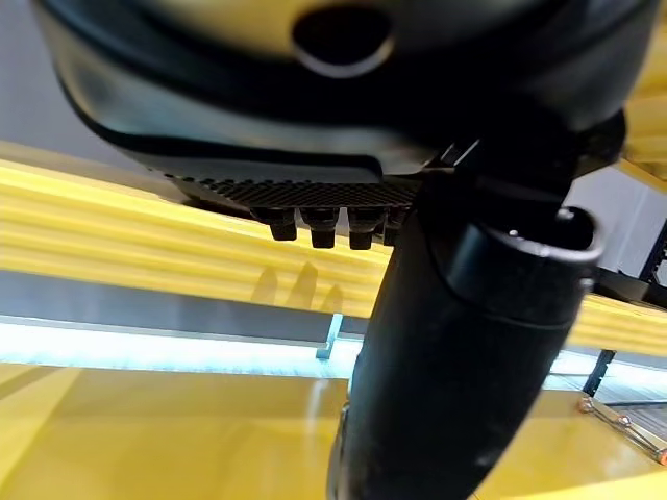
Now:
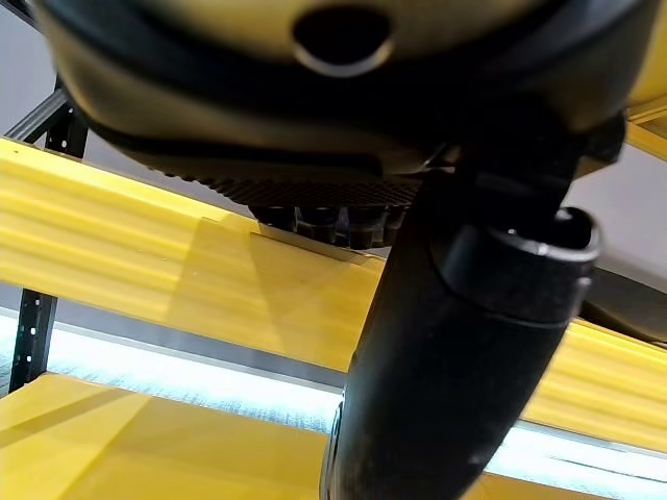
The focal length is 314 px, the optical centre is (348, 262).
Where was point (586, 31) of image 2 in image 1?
on the gripper
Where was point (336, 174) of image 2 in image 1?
on the gripper
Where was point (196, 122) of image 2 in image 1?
on the gripper
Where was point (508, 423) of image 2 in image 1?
on the gripper
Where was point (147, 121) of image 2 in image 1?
on the gripper
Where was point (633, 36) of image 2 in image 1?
on the gripper
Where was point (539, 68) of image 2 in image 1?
on the gripper
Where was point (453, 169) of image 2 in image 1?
on the gripper
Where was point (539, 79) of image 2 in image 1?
on the gripper
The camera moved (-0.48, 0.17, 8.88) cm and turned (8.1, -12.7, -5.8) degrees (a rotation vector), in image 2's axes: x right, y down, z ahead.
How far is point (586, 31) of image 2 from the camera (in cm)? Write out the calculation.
Match in image 1: it moves with the camera, so can't triangulate
Depth by eye: about 4.4 cm
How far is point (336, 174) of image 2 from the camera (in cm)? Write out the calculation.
Match in image 1: it moves with the camera, so can't triangulate
Depth by eye: about 6.5 cm
